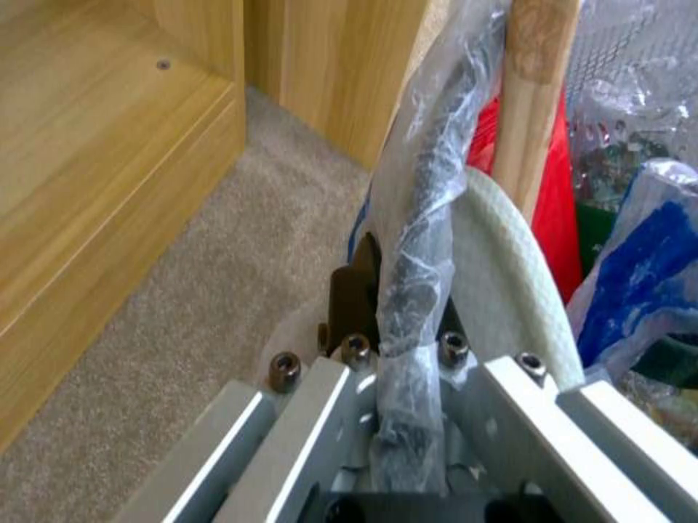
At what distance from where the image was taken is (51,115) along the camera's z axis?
324 mm

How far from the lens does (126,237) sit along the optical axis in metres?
0.328

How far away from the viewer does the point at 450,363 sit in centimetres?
9.7

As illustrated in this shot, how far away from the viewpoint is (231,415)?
7.7 centimetres

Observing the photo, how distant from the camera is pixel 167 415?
0.331m

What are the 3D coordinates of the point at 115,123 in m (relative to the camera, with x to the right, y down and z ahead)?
(-0.223, -0.103, 0.336)

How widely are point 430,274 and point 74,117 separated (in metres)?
0.376

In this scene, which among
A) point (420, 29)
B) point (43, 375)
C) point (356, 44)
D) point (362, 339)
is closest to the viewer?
point (362, 339)

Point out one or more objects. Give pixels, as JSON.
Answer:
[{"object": "blue-white wrapper", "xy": [640, 290]}, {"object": "wooden stick", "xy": [534, 94]}]

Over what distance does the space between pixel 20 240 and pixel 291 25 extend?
327mm

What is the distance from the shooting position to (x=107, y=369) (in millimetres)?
334

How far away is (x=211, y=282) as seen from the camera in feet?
1.289

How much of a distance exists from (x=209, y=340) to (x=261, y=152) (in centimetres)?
21.1

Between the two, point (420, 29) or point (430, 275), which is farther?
point (420, 29)

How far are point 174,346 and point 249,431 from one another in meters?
0.321

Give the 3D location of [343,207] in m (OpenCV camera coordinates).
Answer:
(-0.004, -0.059, 0.479)

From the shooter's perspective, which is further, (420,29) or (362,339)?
(420,29)

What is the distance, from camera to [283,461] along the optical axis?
0.067 m
